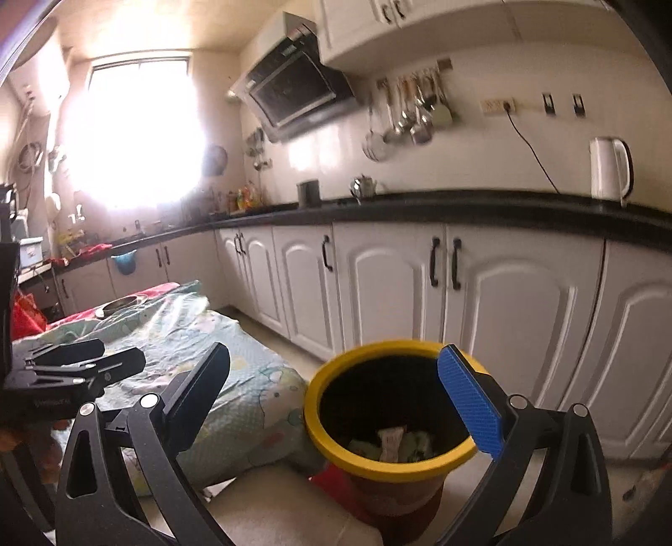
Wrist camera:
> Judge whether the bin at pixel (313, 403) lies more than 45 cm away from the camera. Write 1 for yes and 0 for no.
0
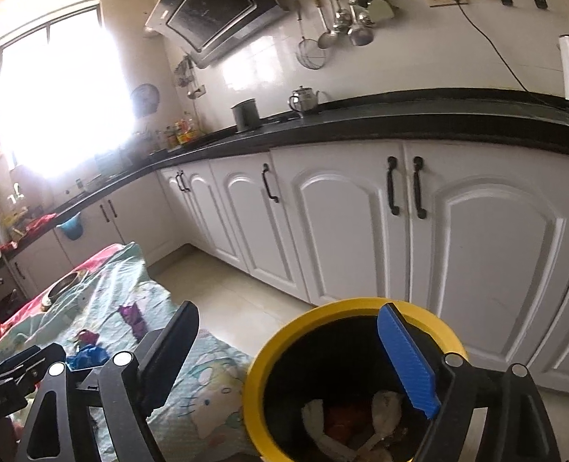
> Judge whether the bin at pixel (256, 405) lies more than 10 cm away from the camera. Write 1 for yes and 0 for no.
1
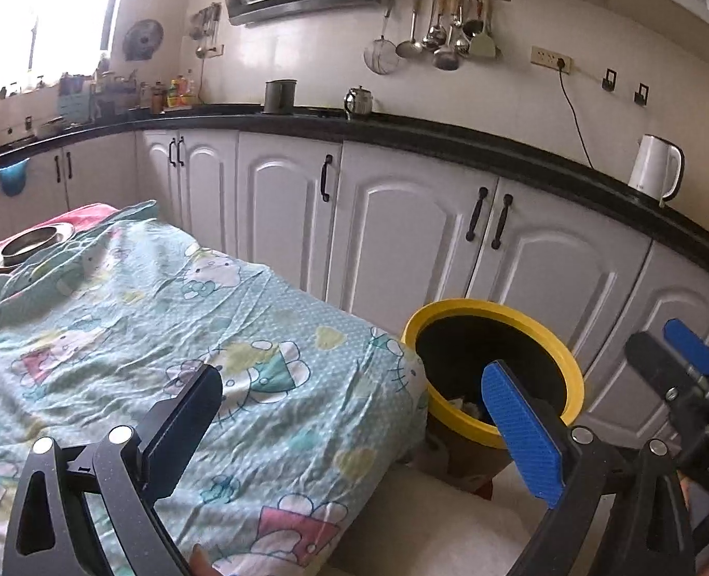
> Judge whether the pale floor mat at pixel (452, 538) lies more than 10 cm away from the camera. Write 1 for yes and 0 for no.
1
